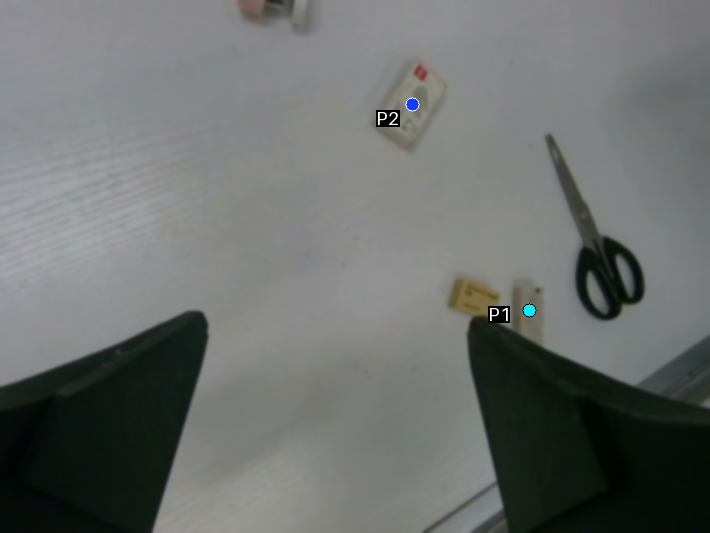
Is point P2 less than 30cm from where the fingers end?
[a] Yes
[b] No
a
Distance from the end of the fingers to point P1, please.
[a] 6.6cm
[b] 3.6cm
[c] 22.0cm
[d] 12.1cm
c
